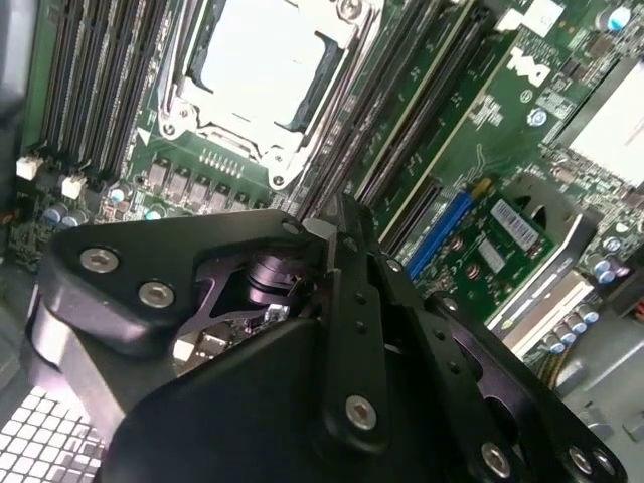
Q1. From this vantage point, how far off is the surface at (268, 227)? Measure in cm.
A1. 11.0 centimeters, roughly.

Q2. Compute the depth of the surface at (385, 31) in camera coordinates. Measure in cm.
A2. I'd estimate 16.4 centimeters.

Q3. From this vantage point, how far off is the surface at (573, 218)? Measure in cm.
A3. Somewhere near 13.5 centimeters.

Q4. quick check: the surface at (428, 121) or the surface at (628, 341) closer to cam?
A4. Going with the surface at (428, 121).

